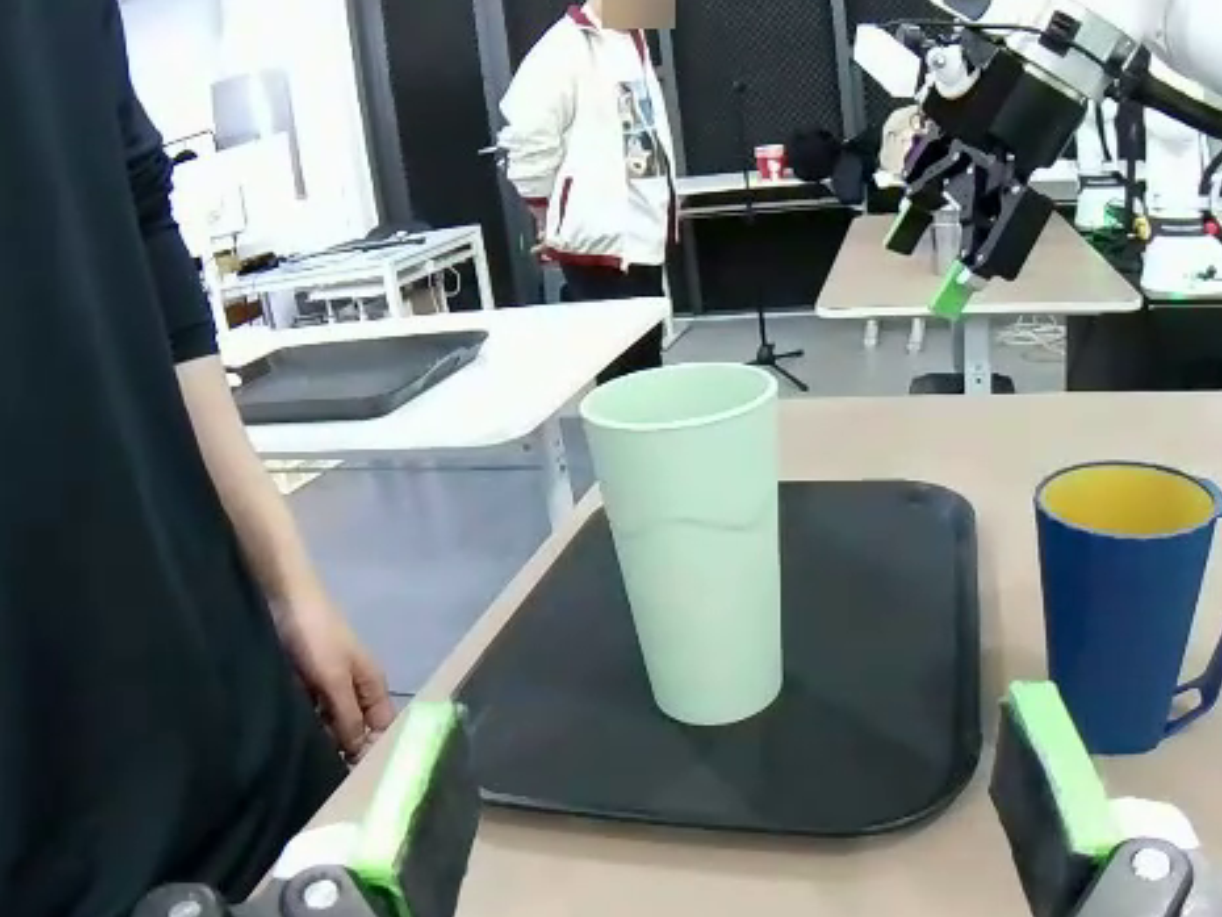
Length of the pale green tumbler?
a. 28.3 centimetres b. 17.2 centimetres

b

